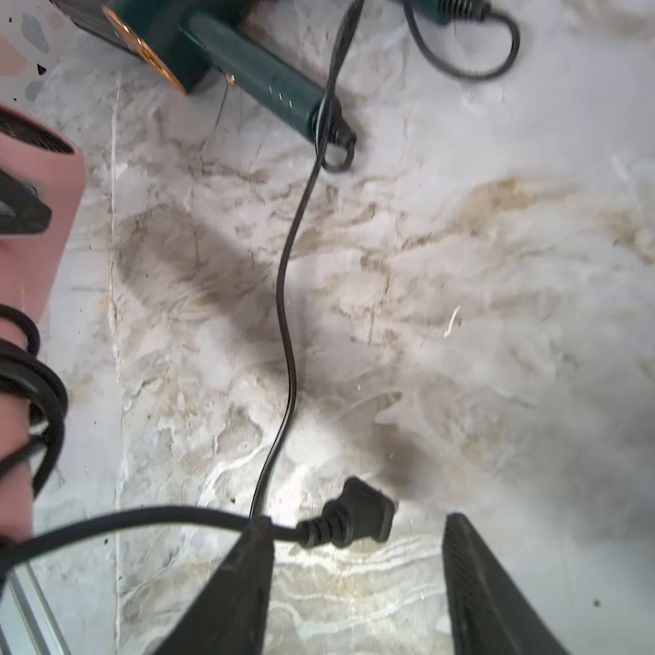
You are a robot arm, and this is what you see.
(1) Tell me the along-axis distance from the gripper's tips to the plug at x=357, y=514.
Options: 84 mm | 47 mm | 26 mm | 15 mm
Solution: 47 mm
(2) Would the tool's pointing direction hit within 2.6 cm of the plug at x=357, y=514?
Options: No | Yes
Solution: No
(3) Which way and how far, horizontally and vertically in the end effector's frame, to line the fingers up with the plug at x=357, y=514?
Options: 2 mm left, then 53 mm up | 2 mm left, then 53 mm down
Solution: 2 mm left, then 53 mm down
